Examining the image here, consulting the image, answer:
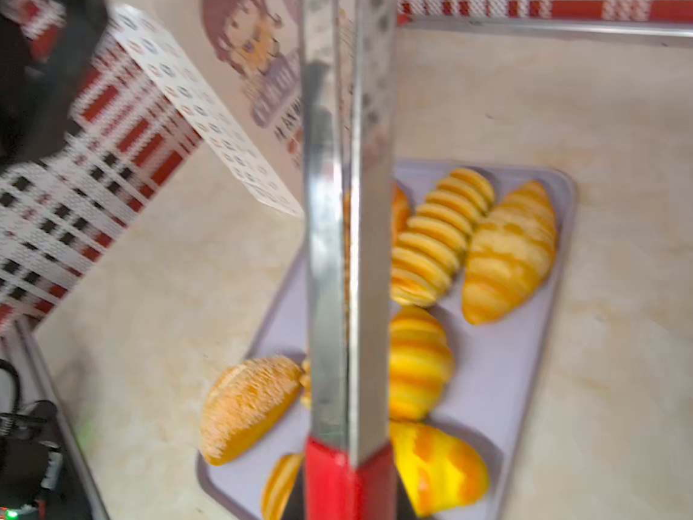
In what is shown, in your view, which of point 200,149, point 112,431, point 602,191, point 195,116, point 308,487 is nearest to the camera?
point 308,487

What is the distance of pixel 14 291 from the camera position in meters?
0.671

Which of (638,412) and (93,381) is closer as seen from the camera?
(638,412)

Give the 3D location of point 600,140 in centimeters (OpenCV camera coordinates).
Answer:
(25.1, -11.1, 40.0)

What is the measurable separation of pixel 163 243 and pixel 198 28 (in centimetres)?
35.9

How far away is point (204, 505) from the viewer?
388 millimetres

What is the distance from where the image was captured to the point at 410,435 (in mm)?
306

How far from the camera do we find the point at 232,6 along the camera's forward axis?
0.354 m

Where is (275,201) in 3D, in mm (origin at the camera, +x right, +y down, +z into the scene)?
(-92, -71, 526)

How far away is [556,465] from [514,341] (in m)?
0.088

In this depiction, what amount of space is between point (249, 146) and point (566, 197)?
1.031 feet

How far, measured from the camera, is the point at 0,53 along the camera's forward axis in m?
0.134

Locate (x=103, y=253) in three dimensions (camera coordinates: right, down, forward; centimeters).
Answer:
(-40.5, -1.1, 68.0)

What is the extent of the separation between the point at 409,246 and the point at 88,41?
30.7 cm

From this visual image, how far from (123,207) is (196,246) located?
0.852 feet

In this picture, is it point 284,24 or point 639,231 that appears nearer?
point 639,231

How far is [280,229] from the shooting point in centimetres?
52.9

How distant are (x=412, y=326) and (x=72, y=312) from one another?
561mm

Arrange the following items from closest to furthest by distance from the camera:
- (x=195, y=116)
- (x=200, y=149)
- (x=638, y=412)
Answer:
(x=638, y=412) → (x=195, y=116) → (x=200, y=149)

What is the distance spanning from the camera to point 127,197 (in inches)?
29.20

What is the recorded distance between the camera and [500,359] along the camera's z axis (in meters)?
0.339

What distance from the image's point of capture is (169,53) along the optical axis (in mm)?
353

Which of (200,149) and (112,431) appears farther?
(200,149)
